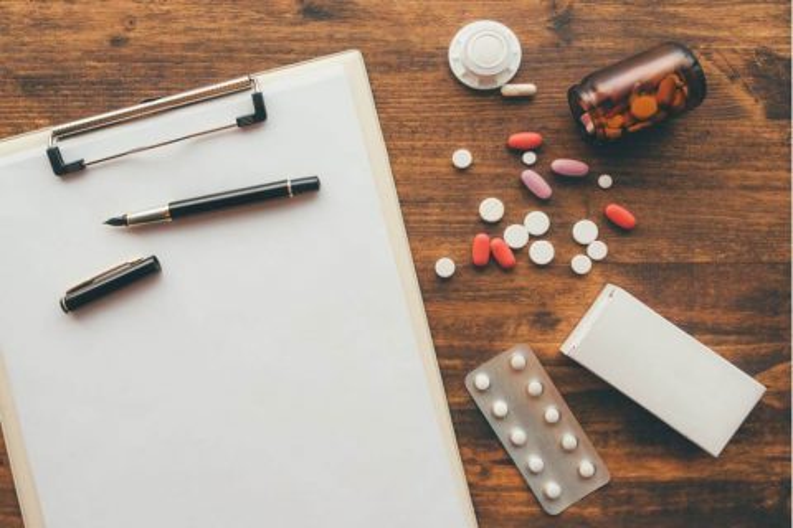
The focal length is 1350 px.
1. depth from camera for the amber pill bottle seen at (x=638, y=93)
69.3 cm
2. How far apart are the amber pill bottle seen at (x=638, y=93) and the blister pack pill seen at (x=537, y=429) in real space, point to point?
18.3 cm
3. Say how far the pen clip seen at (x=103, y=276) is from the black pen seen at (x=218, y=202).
7.3 cm
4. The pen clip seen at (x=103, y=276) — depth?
70.3 cm
